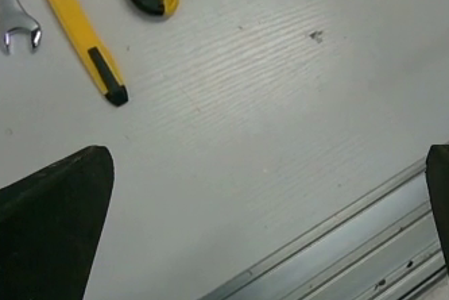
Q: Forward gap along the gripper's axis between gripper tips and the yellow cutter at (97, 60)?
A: 5.4 in from the fingertips.
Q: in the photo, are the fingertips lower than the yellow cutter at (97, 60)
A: Yes.
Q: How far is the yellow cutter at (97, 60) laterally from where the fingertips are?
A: About 4.3 in left.
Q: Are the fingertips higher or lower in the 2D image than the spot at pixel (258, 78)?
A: In the 2D image, the fingertips appear lower than the spot at pixel (258, 78).
